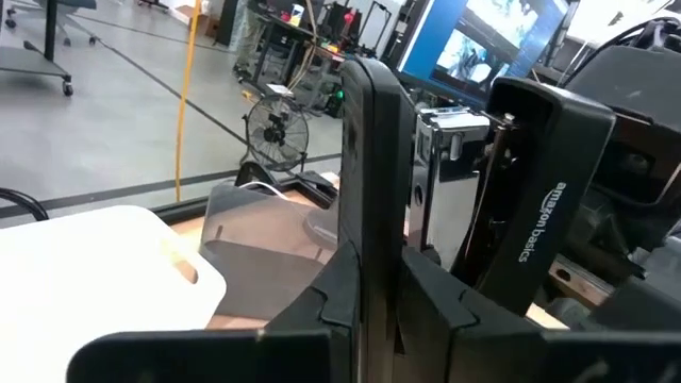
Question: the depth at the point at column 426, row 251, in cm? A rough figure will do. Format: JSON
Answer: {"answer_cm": 11}

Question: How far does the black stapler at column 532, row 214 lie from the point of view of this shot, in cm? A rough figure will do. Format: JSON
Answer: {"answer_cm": 10}

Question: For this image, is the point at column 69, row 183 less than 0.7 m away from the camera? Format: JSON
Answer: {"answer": false}

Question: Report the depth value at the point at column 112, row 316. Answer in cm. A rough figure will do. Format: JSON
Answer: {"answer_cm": 30}

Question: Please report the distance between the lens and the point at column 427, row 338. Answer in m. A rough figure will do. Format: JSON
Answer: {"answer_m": 0.07}

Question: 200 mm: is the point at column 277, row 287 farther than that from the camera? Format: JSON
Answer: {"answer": true}

